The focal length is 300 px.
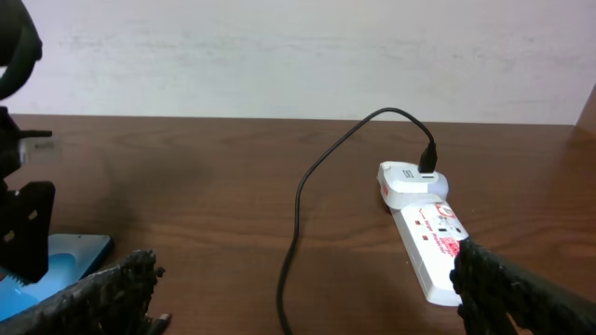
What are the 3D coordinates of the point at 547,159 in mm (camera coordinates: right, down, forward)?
(409, -11, 486)

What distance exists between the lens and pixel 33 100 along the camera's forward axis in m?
0.60

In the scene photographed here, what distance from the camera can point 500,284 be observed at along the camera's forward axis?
73mm

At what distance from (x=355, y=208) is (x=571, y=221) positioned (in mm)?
257

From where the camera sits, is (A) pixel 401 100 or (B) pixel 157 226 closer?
(B) pixel 157 226

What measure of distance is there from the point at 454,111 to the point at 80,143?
691 millimetres

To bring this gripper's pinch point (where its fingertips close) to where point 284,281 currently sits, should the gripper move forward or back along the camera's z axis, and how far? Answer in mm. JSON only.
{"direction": "forward", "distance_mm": 190}

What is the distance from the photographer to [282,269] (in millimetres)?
296

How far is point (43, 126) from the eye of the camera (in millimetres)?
571

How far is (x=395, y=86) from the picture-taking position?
570 mm

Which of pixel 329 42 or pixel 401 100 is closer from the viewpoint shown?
pixel 329 42

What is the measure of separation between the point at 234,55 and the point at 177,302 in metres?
0.43

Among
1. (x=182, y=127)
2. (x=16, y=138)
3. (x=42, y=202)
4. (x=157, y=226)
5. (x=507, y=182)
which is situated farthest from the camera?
(x=182, y=127)

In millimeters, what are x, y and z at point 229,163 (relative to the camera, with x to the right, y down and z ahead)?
(-101, -4, 464)

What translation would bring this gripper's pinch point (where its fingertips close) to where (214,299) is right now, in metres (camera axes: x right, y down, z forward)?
(-0.071, 0.084, 0.173)

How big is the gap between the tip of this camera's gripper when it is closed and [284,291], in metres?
0.20

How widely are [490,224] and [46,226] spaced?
441 millimetres

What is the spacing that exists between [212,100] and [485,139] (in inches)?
20.37

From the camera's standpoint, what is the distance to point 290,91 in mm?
579

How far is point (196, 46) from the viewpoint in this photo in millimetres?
541

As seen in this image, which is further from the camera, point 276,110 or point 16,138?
point 276,110

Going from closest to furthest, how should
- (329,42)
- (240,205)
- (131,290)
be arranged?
(131,290), (240,205), (329,42)

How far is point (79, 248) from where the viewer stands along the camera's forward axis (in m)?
0.30

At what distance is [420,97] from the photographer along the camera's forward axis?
1.903 feet

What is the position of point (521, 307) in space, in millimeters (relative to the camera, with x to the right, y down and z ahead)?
(51, 32, 67)

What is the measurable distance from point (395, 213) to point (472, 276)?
27.5 cm

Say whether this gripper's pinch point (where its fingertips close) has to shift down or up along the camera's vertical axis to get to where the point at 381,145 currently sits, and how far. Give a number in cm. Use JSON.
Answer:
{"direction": "up", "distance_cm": 7.0}
